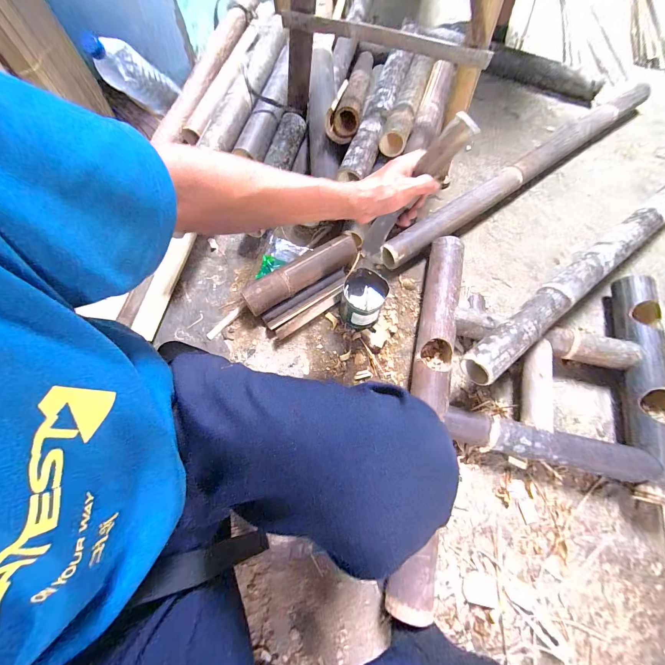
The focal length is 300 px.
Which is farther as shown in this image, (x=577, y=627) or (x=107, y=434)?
(x=577, y=627)

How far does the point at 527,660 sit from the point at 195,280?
100.4 centimetres

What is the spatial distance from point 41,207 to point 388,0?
5.978 feet

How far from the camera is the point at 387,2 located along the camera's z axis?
4.271ft

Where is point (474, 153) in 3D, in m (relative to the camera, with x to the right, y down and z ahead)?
(0.449, -0.565, 0.941)

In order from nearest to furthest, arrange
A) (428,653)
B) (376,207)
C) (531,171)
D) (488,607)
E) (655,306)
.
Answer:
(376,207) < (428,653) < (488,607) < (655,306) < (531,171)

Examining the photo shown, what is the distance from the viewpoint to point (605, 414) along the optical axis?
66.4cm

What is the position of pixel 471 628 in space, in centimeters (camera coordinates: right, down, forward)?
(24.7, 52.4, 52.9)

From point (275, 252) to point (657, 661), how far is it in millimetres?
1089

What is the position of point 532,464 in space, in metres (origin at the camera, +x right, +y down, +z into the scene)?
(0.419, 0.277, 0.626)

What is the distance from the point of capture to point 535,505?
1.967ft

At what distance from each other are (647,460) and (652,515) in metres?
0.15

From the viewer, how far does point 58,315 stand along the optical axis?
0.17 m

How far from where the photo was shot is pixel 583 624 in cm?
53.5

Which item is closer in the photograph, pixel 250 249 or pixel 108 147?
pixel 108 147

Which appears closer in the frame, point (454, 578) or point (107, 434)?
point (107, 434)

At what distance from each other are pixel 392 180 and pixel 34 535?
0.46 m

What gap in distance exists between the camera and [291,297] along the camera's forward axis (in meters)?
0.73

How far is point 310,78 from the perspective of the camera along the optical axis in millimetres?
763

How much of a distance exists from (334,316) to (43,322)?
0.60 meters

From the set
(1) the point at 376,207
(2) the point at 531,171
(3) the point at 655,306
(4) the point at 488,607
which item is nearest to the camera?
(1) the point at 376,207

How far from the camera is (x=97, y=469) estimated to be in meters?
0.21

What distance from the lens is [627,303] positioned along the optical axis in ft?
2.25
